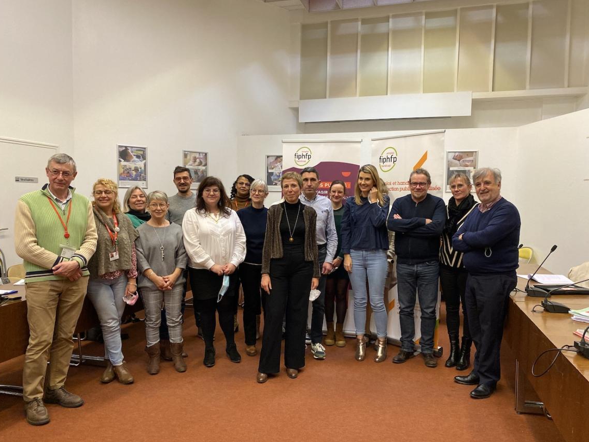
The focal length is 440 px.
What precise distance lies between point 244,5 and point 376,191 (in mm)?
5643

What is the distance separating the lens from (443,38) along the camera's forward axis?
8.40 metres

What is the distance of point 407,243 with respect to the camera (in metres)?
3.69

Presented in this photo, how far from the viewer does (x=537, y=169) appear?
6293mm

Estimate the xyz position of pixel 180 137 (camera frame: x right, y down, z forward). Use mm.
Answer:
(-1827, -1338, 6988)

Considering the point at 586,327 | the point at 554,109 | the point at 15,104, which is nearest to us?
the point at 586,327

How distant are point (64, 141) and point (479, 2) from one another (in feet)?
24.5

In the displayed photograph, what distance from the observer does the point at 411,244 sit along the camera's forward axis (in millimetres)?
3666

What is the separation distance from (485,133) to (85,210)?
618 centimetres

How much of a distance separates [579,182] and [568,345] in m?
4.12

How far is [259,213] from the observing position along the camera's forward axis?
153 inches

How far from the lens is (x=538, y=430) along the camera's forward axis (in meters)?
2.65

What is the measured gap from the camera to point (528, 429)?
267cm

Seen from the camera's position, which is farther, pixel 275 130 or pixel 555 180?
pixel 275 130

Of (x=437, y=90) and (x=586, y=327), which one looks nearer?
(x=586, y=327)

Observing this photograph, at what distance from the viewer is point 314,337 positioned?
4.02 meters

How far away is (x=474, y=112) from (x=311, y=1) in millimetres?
3863

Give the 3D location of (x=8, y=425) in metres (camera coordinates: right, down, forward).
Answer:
(-1.78, 1.27, 2.72)

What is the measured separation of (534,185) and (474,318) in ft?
13.4

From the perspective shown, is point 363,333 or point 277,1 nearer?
point 363,333

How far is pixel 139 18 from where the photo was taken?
6301 mm

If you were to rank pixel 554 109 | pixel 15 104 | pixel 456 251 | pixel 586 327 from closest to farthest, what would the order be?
pixel 586 327 → pixel 456 251 → pixel 15 104 → pixel 554 109

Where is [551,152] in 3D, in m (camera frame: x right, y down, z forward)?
(3.52, -0.94, 5.94)
